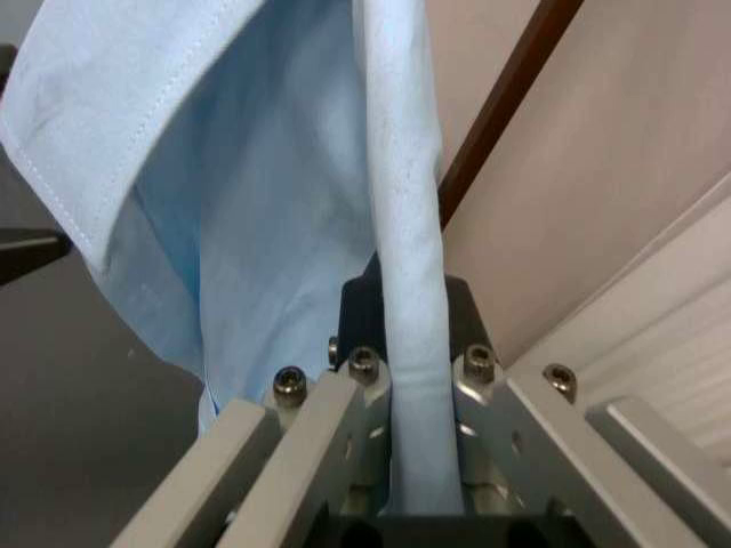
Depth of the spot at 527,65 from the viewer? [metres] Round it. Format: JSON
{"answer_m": 0.55}
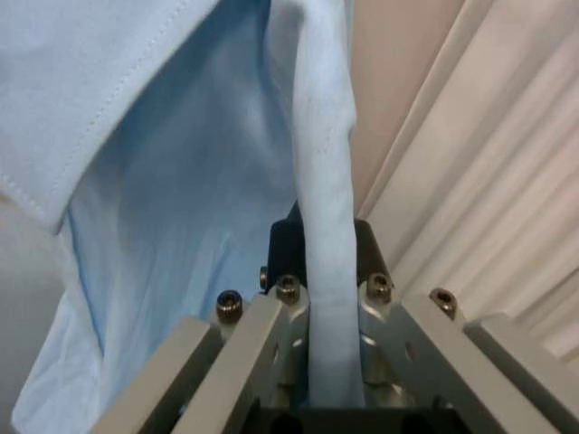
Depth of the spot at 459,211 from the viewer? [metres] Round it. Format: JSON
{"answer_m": 0.48}
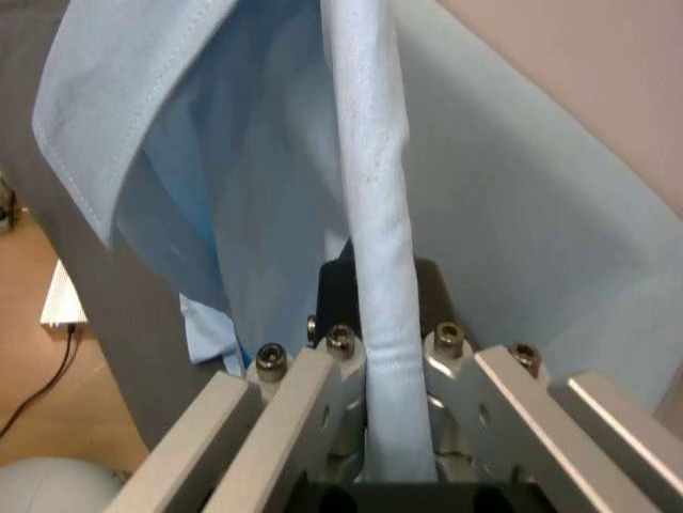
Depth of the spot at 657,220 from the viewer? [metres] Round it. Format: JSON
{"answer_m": 0.54}
